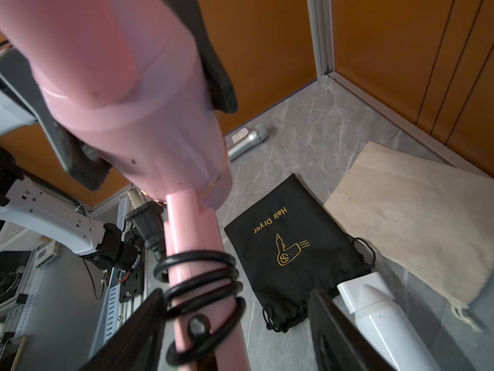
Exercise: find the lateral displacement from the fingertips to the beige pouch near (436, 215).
0.340 meters to the right
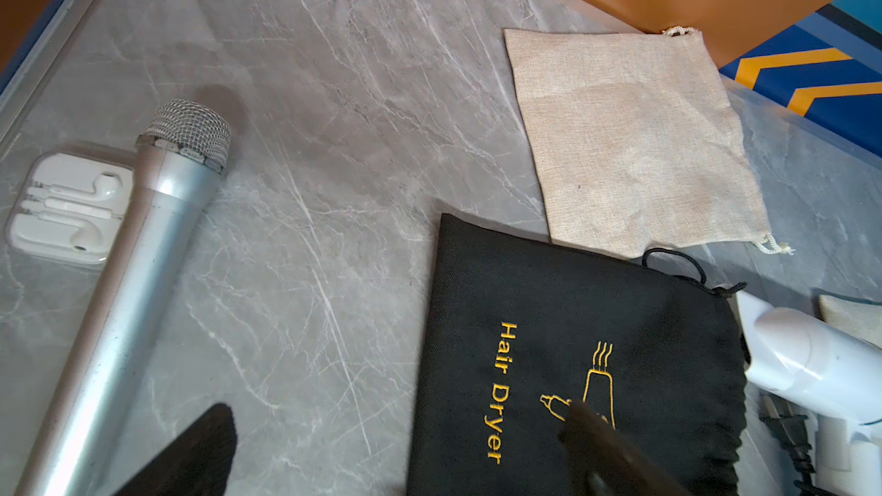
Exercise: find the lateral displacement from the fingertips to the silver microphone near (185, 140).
0.122 meters to the left
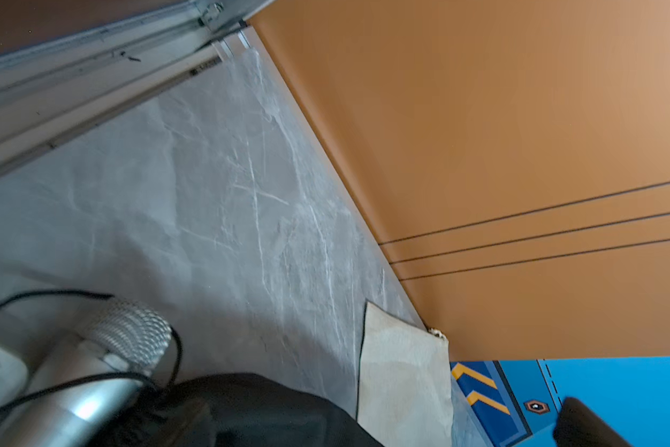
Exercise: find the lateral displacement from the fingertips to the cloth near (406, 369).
0.028 meters to the right
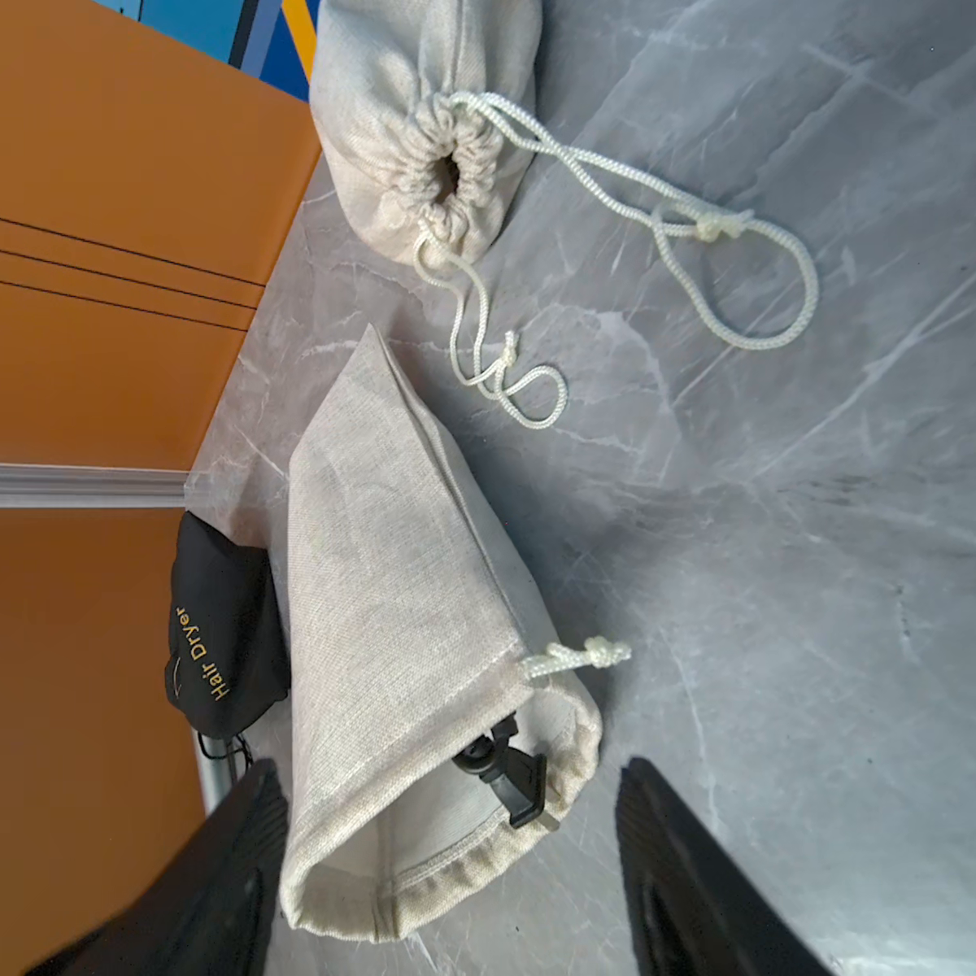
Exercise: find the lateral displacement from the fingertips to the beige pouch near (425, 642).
0.010 meters to the left
